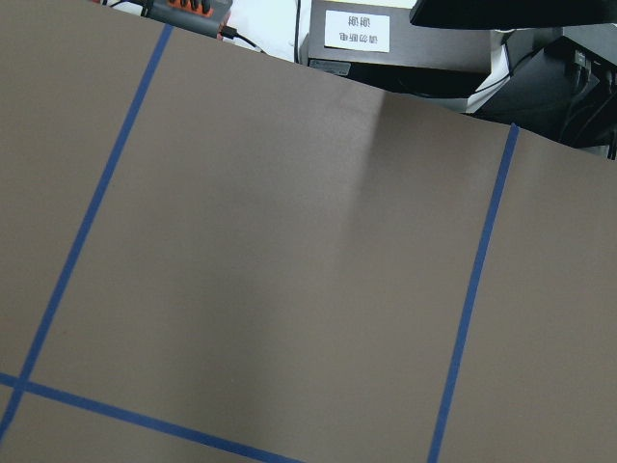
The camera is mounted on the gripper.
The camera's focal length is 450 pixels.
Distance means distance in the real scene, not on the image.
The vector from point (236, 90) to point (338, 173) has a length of 14 centimeters.
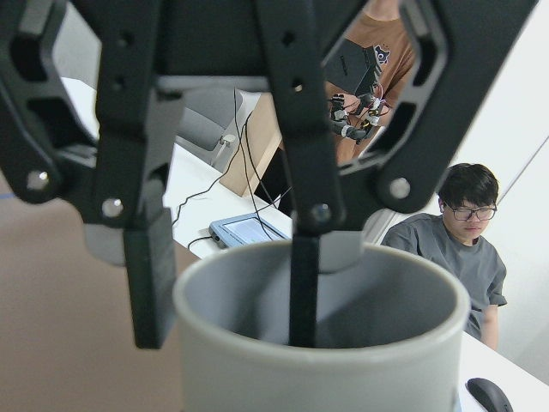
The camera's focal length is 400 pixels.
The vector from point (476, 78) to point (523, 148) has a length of 239 centimeters.
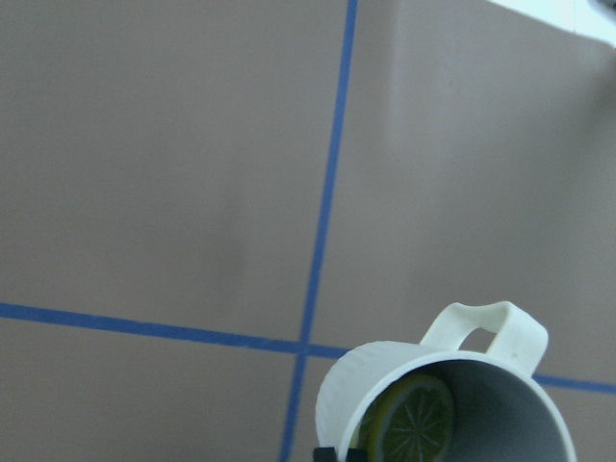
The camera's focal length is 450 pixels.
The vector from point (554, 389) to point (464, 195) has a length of 23 centimeters.
